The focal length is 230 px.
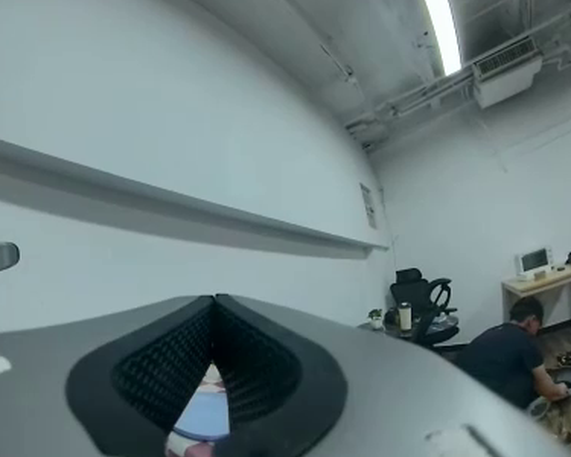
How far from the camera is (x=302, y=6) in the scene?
1.495 m

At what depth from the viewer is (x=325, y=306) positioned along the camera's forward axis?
1.887 meters

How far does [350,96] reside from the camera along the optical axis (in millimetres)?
2498

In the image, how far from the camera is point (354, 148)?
3.063m

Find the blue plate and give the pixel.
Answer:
[198,415]

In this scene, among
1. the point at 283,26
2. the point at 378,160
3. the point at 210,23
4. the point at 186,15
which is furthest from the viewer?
the point at 378,160

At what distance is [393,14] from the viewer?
163.1 cm

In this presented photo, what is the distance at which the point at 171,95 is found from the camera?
2.828ft

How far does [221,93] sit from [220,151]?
0.427 m

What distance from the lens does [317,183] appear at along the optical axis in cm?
183.7

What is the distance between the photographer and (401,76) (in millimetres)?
2435

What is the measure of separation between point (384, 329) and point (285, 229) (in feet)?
3.508

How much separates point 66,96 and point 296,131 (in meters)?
1.606

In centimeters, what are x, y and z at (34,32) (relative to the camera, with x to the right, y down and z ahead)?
(-93.7, -74.9, 32.4)

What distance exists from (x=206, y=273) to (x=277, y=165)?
31.67 inches

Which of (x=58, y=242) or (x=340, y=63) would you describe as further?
(x=340, y=63)

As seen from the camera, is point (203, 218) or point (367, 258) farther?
point (367, 258)

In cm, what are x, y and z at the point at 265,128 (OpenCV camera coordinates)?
(-10.9, -65.6, 143.2)
